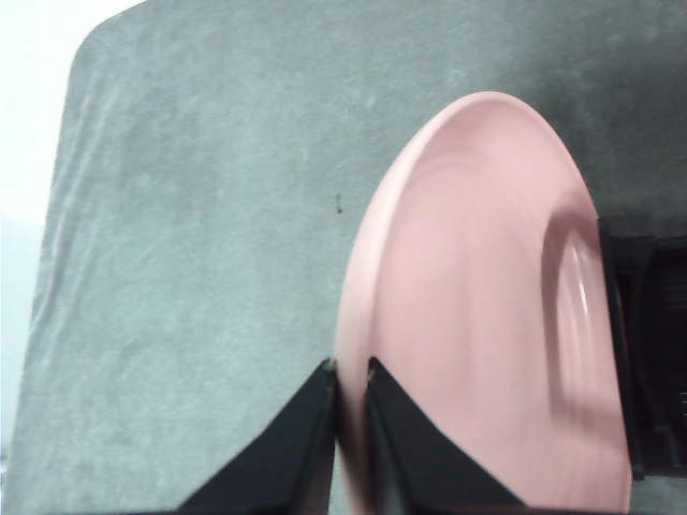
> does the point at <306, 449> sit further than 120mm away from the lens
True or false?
False
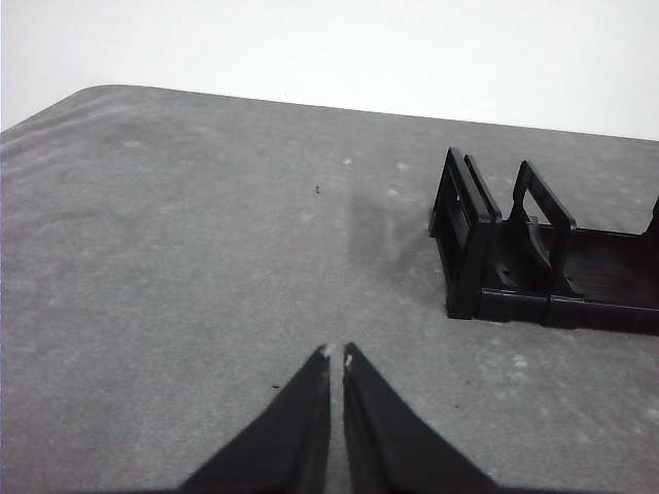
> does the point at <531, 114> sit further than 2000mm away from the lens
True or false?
False
